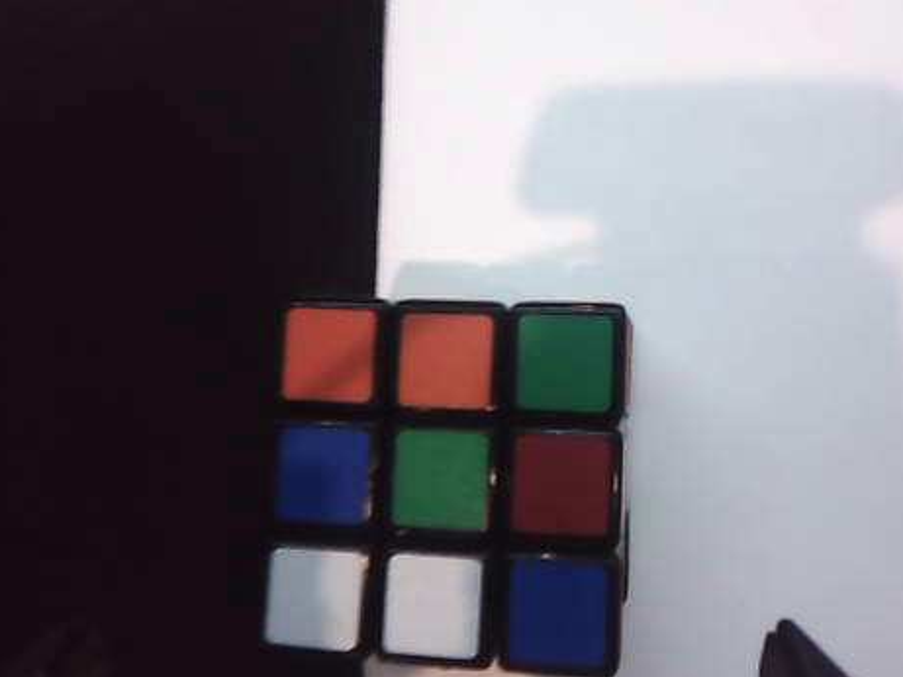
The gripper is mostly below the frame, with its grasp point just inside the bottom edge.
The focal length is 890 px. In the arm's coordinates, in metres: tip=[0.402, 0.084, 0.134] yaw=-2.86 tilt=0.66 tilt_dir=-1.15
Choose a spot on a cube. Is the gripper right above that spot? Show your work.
Cube: at (433, 591)
Spot straight below the gripper: (497, 571)
Error right in the image ~ -0.010 m
Error up in the image ~ -0.003 m
Image right, in the arm's axes = (cos(yaw), sin(yaw)) = (cos(-2.86), sin(-2.86)) = (-0.961, -0.278)
Image up, in the arm's axes = (-sin(yaw), cos(yaw)) = (0.278, -0.961)
Move = error right * image right + error up * image up = -0.010 * (-0.961, -0.278) + (-0.003) * (0.278, -0.961) = (0.009, 0.006) m
New position = tip + move = (0.402, 0.084) + (0.009, 0.006) = (0.411, 0.090) m
Length of the move = sqrt(0.009**2 + 0.006**2) = 0.011 m
Lined up (within 0.02 m)? 0.011 < 0.02, so yes
